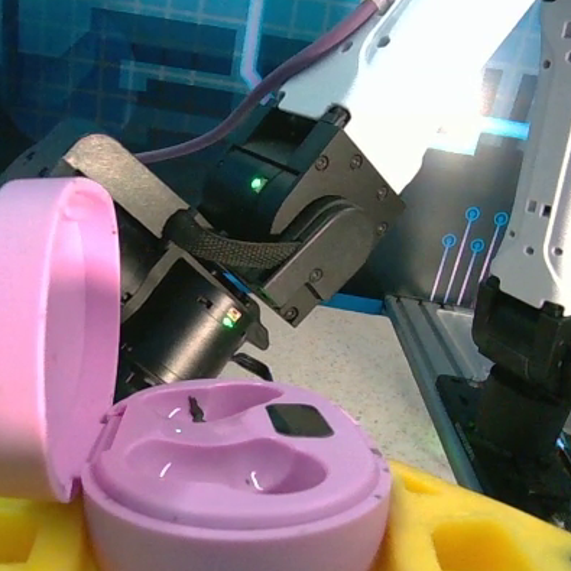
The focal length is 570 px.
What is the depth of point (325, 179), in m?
0.23
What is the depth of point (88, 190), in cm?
7.2
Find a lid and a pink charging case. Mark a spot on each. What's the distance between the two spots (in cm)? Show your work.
Lid: pixel (41, 312), depth ≈ 5.2 cm
Pink charging case: pixel (236, 496), depth ≈ 5.9 cm
Difference across the image ≈ 2.7 cm
Depth difference = 5.9 - 5.2 = 0.7 cm
Total distance = √(difference across the image² + depth difference²) = √(2.7² + 0.7²) = 2.8 cm
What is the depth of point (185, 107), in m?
0.69
